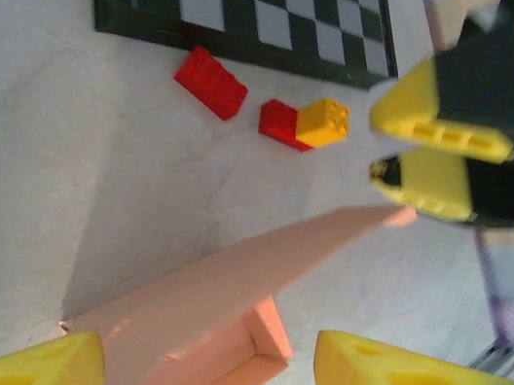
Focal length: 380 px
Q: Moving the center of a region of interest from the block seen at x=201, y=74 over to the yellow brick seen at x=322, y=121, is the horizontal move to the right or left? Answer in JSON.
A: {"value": "right"}
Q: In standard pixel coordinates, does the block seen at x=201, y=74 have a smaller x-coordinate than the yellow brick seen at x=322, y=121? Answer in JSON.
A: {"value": "yes"}
